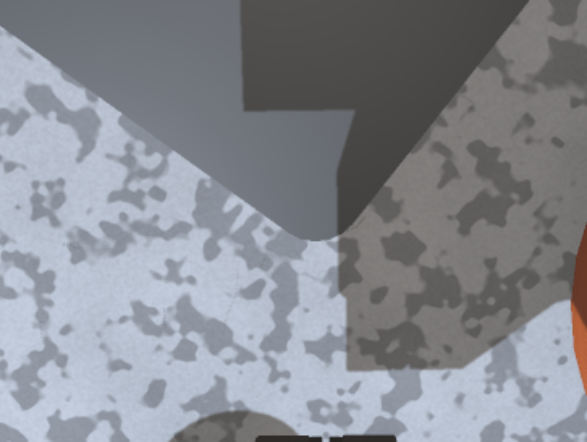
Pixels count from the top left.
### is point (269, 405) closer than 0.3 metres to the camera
yes

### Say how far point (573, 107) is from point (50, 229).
0.092 metres

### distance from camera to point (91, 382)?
0.151 metres

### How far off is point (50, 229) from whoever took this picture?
0.143 metres

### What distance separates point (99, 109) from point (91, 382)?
0.050 metres

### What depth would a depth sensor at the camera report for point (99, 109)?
0.137 metres

